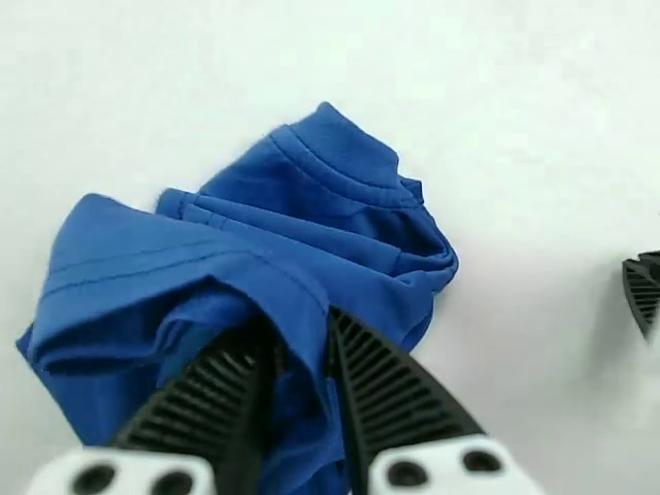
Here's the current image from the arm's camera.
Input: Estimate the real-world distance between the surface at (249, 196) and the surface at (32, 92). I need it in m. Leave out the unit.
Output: 0.118
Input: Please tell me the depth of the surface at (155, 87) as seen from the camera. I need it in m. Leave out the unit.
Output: 0.211
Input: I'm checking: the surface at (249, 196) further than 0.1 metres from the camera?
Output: Yes.
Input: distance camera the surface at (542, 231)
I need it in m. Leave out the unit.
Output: 0.199
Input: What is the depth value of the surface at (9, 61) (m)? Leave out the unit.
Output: 0.216
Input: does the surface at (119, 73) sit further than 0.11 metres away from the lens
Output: Yes.
